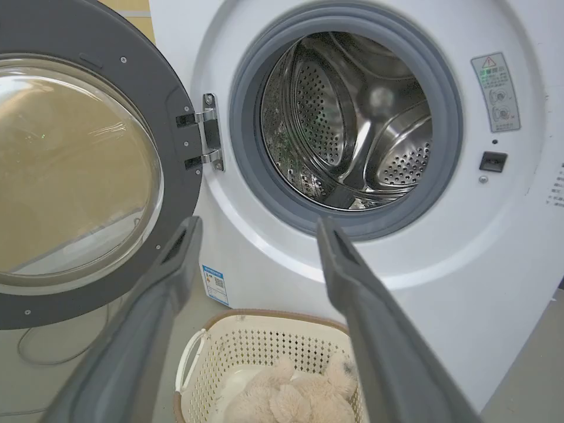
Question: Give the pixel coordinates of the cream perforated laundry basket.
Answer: (255,353)

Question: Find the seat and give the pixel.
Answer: not found

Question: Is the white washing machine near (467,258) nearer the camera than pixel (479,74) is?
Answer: nope

